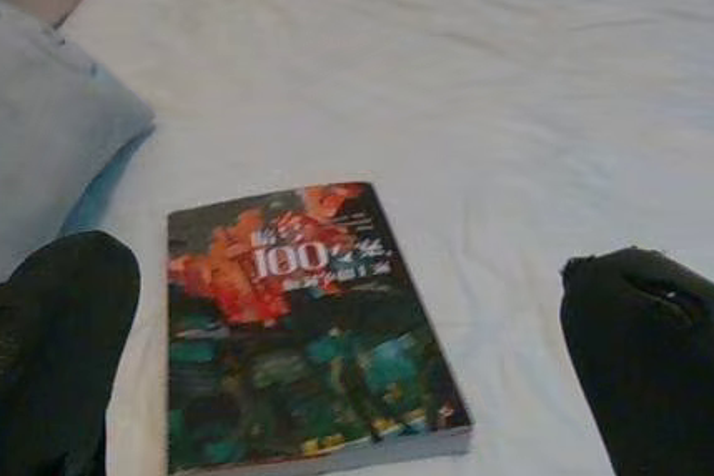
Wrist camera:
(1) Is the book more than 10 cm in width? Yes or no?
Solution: Yes.
